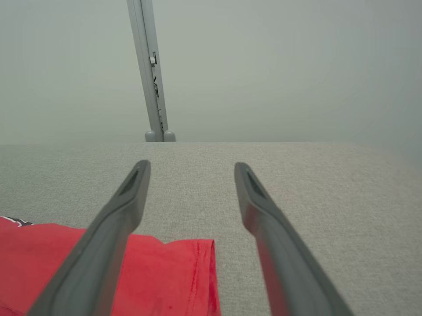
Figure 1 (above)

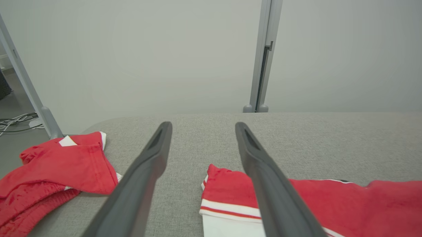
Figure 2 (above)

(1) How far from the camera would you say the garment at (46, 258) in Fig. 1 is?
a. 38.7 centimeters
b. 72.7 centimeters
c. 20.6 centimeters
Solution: c
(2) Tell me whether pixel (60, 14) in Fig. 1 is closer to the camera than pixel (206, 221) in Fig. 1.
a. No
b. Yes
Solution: a
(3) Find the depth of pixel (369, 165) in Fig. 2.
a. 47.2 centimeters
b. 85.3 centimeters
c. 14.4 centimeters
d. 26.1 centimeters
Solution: d
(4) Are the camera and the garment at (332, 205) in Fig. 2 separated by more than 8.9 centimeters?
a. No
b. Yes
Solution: b
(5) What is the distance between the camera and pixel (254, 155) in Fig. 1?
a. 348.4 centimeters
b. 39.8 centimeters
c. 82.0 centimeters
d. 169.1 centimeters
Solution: b
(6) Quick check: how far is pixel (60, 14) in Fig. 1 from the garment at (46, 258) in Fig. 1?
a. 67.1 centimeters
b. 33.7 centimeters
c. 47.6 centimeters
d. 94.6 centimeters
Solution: a
